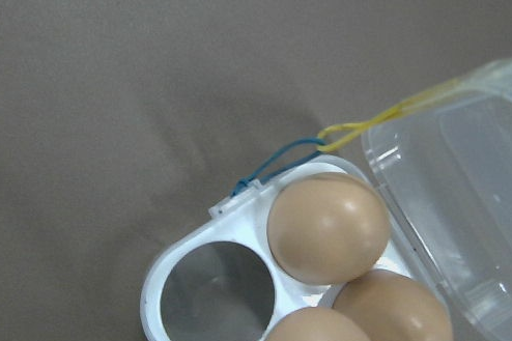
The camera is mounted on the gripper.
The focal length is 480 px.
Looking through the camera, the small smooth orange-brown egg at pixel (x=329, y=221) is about 6.7 inches away.
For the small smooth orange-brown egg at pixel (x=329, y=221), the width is 1.8 inches.
